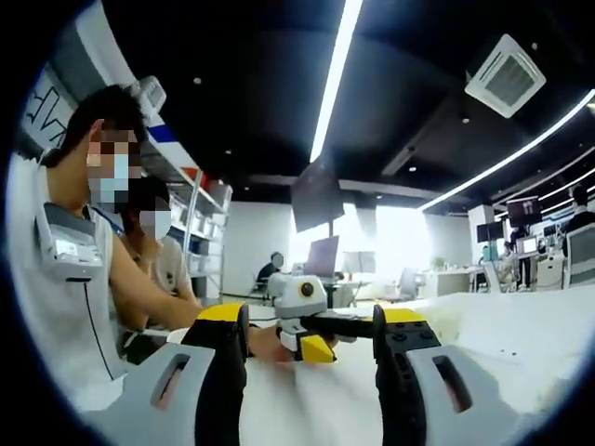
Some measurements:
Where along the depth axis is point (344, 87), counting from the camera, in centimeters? 200.4cm
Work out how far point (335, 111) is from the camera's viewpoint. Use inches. 95.8in
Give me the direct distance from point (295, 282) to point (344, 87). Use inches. 95.5in
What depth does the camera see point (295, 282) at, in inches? 11.1in
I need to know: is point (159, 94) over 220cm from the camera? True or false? false
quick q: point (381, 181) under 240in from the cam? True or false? true
